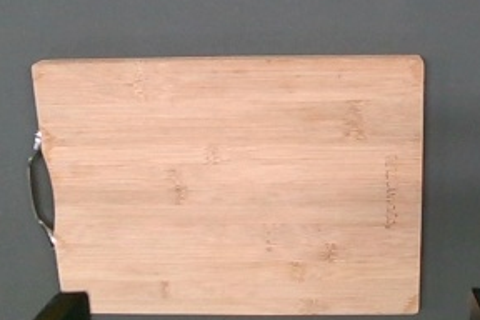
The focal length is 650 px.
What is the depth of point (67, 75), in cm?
54.7
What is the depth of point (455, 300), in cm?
59.5
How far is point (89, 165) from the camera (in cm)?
56.4
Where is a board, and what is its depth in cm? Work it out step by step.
Position in the image: (230, 180)
Endpoints: (51, 188), (421, 184)
Size in the image = √((421 - 51)² + (188 - 184)²) = 370 px
Physical size ≈ 32.6 cm
Depth = focal length × physical size / size in the image = 650 × 32.6 / 370 = 57.3 cm
